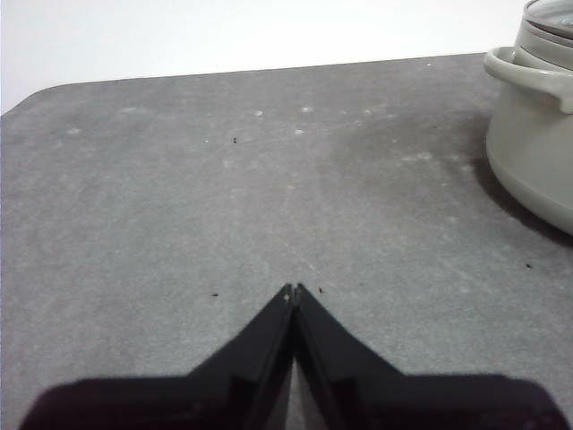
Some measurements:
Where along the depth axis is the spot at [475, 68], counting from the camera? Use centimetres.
64.0
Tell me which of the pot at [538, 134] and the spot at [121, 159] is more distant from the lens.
spot at [121, 159]
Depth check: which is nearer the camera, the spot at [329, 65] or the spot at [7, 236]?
spot at [7, 236]
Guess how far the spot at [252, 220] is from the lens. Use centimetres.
34.0
